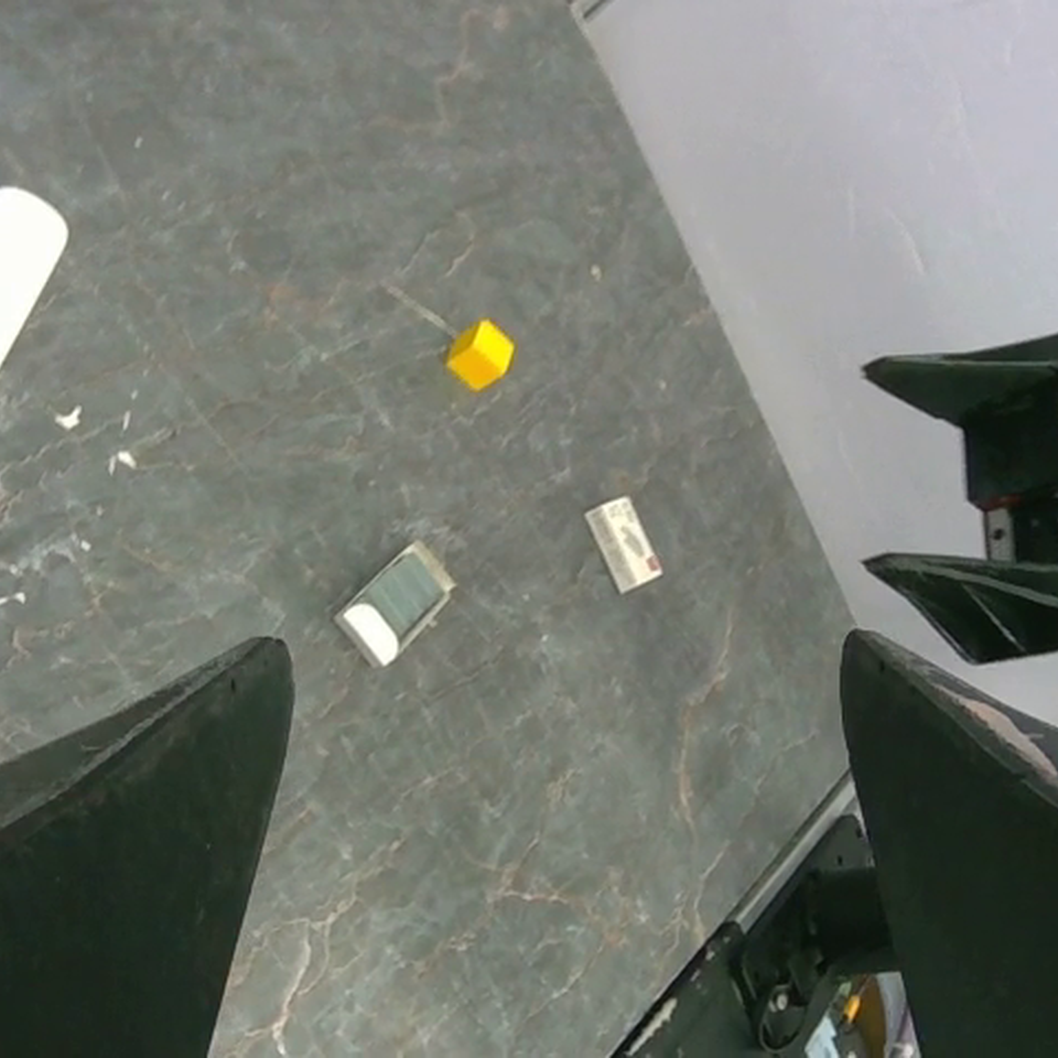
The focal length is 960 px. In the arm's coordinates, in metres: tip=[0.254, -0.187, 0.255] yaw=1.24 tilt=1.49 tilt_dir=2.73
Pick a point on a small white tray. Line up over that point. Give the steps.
Small white tray: at (395, 602)
Where the gripper would land: (13, 898)
Error right in the image ≈ 0.119 m
Error up in the image ≈ 0.146 m
Image right, in the arm's axes = (cos(yaw), sin(yaw)) = (cos(1.24), sin(1.24)) = (0.325, 0.946)
Image up, in the arm's axes = (-sin(yaw), cos(yaw)) = (-0.946, 0.325)
Move = error right × image right + error up × image up = 0.119 × (0.325, 0.946) + 0.146 × (-0.946, 0.325) = (-0.099, 0.160) m
New position = tip + move = (0.254, -0.187) + (-0.099, 0.160) = (0.155, -0.027) m
Length of the move = √((-0.099)² + 0.160²) = 0.188 m
Lined up to begin with (within 0.02 m)? 0.188 ≥ 0.02, so no
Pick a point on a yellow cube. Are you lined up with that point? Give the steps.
Yellow cube: at (481, 353)
Where the gripper would land: (13, 898)
Error right in the image ≈ 0.148 m
Error up in the image ≈ 0.310 m
Image right, in the arm's axes = (cos(yaw), sin(yaw)) = (cos(1.24), sin(1.24)) = (0.325, 0.946)
Image up, in the arm's axes = (-sin(yaw), cos(yaw)) = (-0.946, 0.325)
Move = error right × image right + error up × image up = 0.148 × (0.325, 0.946) + 0.310 × (-0.946, 0.325) = (-0.245, 0.241) m
New position = tip + move = (0.254, -0.187) + (-0.245, 0.241) = (0.009, 0.054) m
Length of the move = √((-0.245)² + 0.241²) = 0.344 m
Lined up (within 0.02 m)? 0.344 ≥ 0.02, so no
